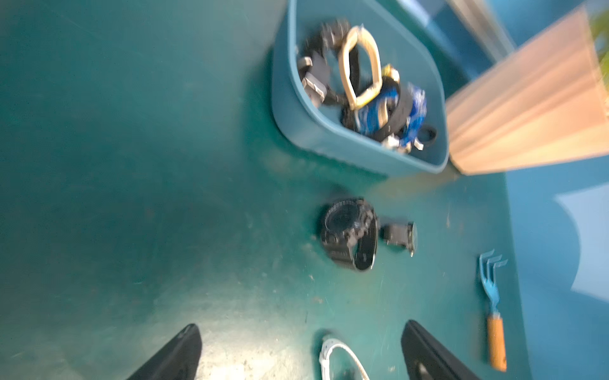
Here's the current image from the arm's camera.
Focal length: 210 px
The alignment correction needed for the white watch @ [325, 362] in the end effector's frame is 0.9 inches right and 5.3 inches down.
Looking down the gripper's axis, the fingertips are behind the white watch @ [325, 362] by 2.1 inches.
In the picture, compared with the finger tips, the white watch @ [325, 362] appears lower.
